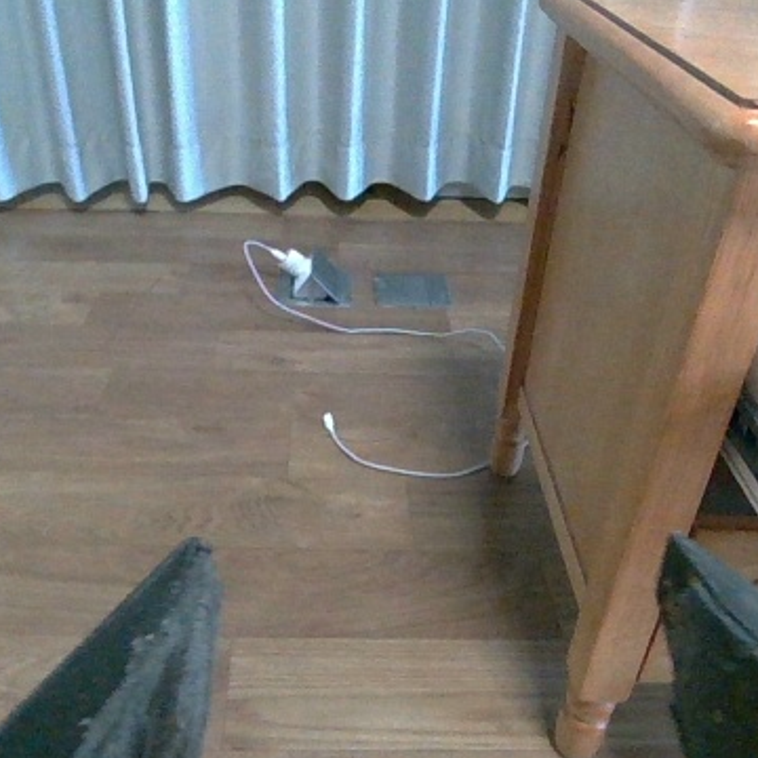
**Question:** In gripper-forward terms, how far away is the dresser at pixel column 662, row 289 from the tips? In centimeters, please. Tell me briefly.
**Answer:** Around 36.9 cm forward.

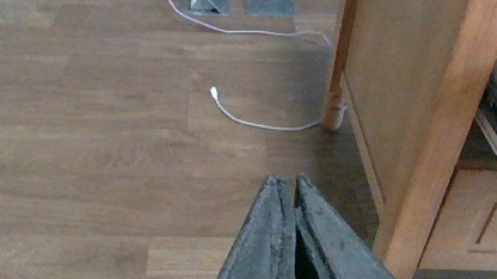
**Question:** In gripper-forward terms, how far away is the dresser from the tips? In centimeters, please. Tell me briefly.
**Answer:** Around 36.5 cm forward.

